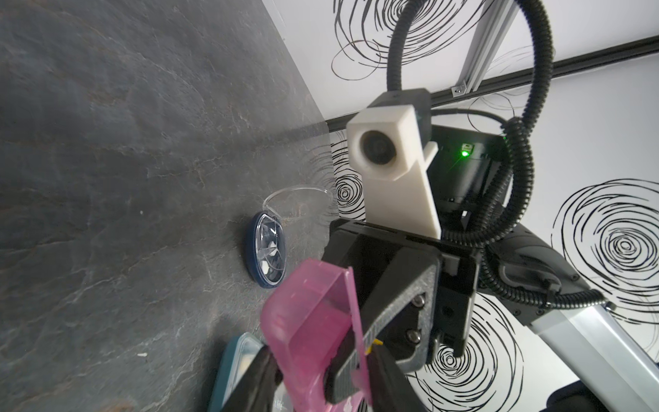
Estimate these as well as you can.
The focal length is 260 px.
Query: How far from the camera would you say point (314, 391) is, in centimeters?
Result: 10.1
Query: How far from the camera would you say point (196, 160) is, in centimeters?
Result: 19.5
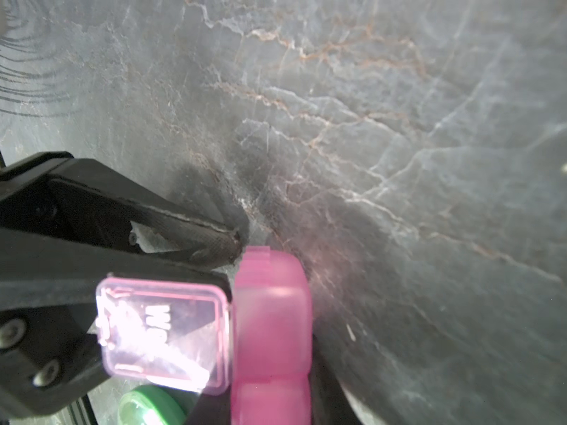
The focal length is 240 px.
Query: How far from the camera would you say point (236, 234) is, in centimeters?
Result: 10.5
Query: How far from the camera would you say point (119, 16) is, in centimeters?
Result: 14.6
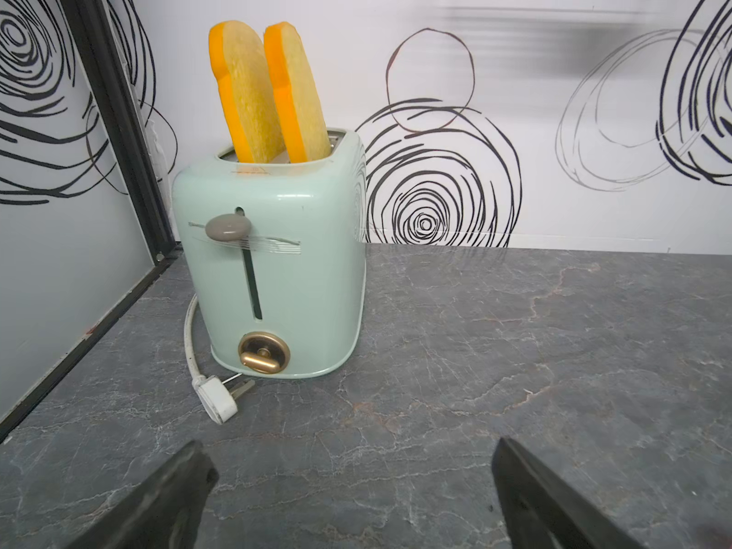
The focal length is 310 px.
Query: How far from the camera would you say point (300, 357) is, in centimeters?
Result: 23.9
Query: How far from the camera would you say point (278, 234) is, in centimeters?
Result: 19.0
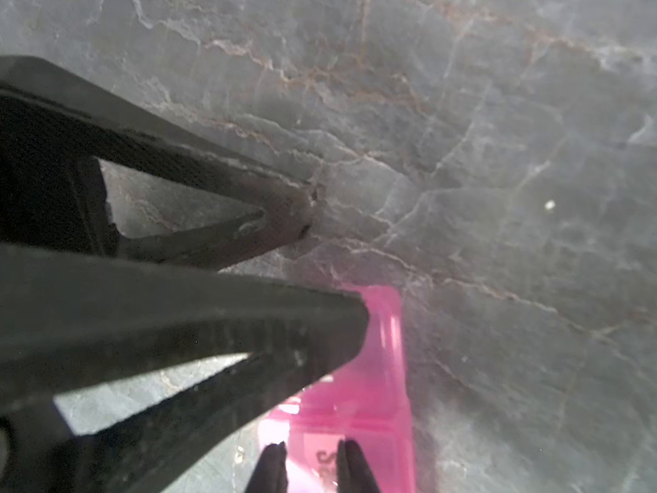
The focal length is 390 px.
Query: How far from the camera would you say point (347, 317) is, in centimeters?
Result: 7.8
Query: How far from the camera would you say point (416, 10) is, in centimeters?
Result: 10.3
